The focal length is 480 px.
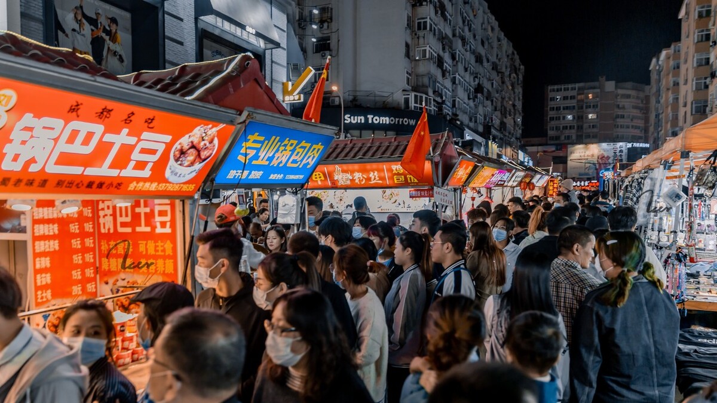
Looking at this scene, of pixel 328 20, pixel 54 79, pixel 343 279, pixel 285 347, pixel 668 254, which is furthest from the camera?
pixel 328 20

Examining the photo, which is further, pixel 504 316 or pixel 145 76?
pixel 145 76

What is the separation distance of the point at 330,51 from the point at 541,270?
3686 centimetres

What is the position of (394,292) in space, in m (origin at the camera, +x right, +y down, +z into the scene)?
(0.35, 0.88, 4.63)

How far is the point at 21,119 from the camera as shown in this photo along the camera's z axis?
3.22 metres

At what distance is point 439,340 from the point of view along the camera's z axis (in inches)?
100

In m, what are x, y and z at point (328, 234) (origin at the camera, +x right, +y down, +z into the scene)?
(-0.39, 0.44, 6.20)

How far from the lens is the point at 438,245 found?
4.69 m

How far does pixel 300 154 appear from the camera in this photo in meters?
6.23

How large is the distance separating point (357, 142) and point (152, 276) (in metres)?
7.50

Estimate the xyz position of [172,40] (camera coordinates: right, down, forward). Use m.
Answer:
(-3.94, -3.40, 10.08)

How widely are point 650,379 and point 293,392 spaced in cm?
286

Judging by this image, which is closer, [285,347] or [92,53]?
[285,347]

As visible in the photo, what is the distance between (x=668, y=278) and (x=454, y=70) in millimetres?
41795

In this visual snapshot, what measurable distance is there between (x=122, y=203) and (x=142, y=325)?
280cm

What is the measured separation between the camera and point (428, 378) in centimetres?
239

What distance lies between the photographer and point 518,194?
99.1 ft

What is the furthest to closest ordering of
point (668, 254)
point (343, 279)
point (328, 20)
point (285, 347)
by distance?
point (328, 20)
point (668, 254)
point (343, 279)
point (285, 347)

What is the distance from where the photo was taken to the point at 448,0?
143ft

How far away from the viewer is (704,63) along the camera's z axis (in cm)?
4475

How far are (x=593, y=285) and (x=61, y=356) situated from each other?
4.02 metres

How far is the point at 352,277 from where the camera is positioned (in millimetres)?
3898
